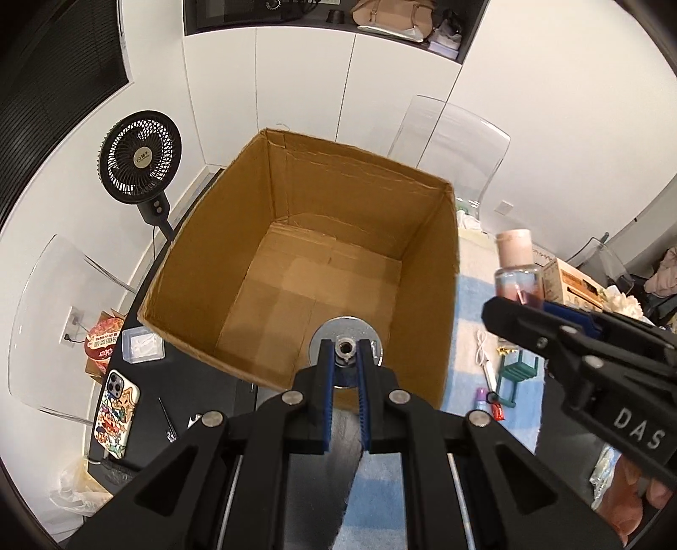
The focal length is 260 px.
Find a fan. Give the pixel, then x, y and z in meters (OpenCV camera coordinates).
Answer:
[140, 156], at (-0.467, -0.281, 0.407)

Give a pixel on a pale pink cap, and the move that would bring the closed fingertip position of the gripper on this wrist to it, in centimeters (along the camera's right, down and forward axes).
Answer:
(514,262), offset (8.6, -4.3, -2.0)

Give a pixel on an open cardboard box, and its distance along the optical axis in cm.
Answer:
[236, 236], 34.9 cm

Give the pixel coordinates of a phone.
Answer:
[116,418]

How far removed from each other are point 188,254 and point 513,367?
20.85 inches

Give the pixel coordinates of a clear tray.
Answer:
(141,345)

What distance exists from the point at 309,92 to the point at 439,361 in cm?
117.8

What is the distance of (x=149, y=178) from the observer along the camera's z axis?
0.465 m

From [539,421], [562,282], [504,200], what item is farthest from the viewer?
[504,200]

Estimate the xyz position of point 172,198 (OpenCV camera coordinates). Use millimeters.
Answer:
(-1029, -485, 1251)

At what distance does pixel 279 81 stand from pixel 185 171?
812 millimetres

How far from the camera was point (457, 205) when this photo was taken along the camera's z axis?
101.2 centimetres

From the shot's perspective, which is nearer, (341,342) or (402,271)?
(341,342)

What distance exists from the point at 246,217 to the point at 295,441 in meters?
0.349

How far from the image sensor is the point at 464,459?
5.7cm

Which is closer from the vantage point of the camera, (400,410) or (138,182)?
(400,410)

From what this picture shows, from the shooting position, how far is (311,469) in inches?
12.39

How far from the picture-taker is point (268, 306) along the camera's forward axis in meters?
0.411

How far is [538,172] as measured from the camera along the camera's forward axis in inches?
37.66

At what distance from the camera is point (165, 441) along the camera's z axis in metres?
0.288

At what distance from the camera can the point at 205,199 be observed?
244mm

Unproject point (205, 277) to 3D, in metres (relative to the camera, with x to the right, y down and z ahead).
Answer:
(-0.173, -0.002, 0.293)
